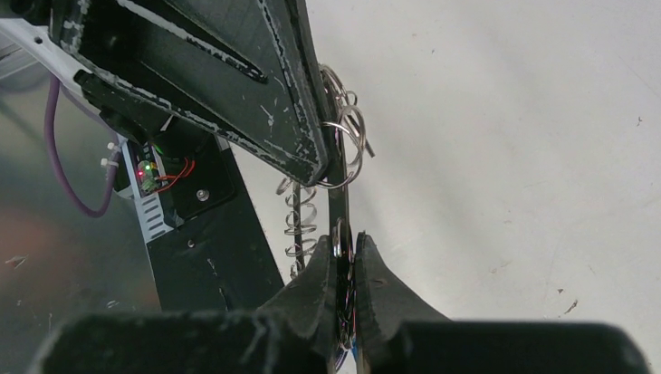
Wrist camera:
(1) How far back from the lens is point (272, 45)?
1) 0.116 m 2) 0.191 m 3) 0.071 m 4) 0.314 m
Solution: 1)
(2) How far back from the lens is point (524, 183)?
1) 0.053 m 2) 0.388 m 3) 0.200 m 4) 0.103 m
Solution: 2)
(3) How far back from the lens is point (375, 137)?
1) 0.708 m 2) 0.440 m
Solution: 2)
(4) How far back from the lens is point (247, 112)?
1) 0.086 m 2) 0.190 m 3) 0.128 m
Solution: 3)
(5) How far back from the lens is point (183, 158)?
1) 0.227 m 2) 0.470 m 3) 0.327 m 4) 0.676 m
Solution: 2)
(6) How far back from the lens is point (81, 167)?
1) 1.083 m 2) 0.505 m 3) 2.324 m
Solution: 2)
